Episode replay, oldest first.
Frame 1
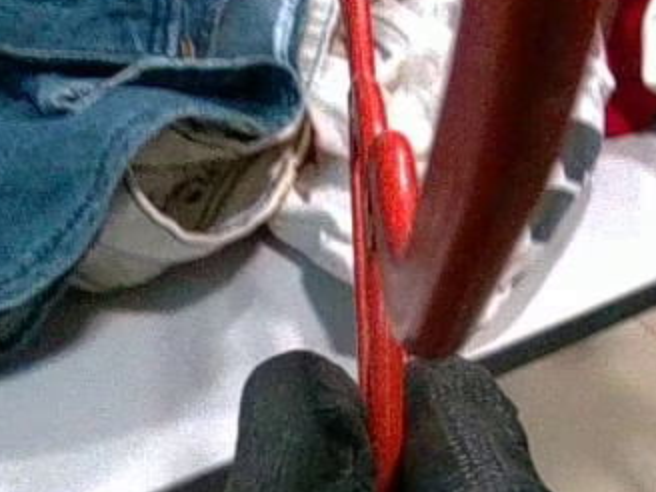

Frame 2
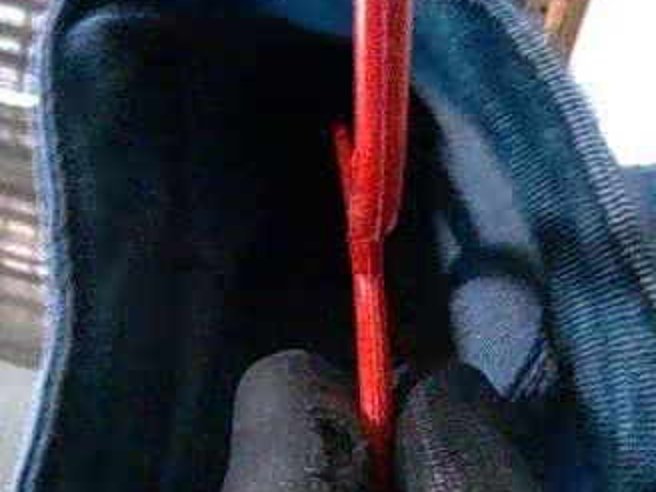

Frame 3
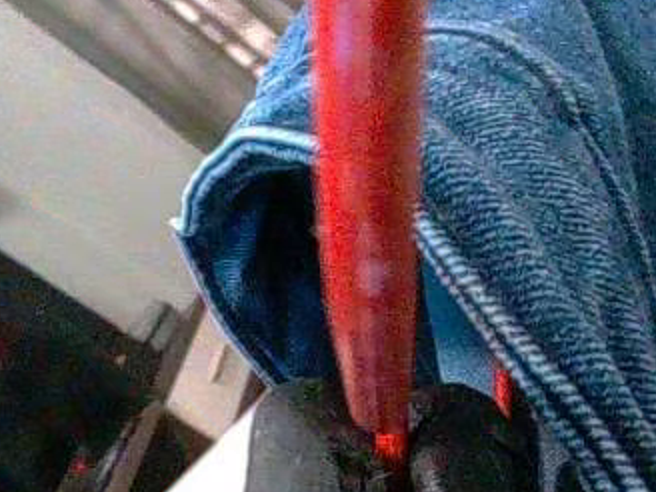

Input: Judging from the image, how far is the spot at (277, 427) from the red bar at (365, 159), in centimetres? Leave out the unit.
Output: 3.1
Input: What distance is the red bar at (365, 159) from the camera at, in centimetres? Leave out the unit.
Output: 5.9
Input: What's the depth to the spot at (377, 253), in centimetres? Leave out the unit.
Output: 6.3
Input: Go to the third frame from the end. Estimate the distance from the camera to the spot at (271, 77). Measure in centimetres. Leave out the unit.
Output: 29.1
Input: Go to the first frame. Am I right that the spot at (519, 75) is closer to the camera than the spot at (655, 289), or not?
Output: Yes.
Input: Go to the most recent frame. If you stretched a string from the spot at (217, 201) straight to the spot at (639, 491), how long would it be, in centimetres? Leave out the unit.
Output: 6.2
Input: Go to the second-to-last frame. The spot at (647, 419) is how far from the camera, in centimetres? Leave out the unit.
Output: 8.7
